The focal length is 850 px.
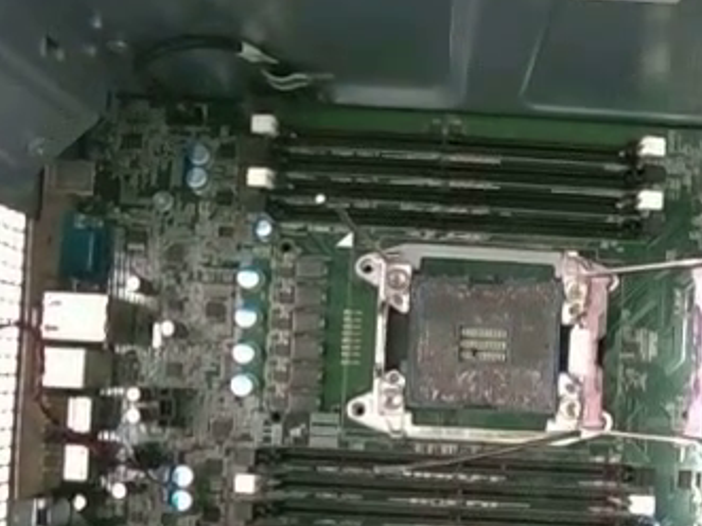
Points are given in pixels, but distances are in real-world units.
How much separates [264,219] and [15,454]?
122 millimetres

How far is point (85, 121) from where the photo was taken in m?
0.29

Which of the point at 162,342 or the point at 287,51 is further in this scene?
the point at 162,342

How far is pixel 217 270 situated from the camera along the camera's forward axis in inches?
13.33

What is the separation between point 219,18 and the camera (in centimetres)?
27.6

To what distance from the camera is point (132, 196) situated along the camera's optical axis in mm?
346

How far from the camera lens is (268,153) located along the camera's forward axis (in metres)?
0.33

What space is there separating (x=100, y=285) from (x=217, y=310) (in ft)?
0.15

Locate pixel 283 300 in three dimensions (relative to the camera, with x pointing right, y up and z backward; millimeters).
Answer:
(-26, -15, -334)

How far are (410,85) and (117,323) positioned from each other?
141 mm

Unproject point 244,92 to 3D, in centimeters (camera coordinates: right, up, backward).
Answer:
(-4.0, 6.5, -34.0)

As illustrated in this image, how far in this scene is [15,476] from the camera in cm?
29.9

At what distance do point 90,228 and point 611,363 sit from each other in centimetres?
20.9

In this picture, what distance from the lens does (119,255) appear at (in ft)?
1.12

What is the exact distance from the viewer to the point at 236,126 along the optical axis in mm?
346

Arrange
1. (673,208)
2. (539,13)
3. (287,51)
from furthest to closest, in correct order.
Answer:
(673,208)
(287,51)
(539,13)

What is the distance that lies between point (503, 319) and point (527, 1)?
126 millimetres

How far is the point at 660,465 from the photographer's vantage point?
1.025 ft

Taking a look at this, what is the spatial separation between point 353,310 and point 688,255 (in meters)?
0.13

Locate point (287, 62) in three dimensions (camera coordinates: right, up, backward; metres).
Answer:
(-0.022, 0.070, -0.312)

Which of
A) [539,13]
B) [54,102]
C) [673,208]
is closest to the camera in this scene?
[539,13]

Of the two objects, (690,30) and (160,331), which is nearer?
(690,30)

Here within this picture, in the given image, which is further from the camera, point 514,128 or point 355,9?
point 514,128
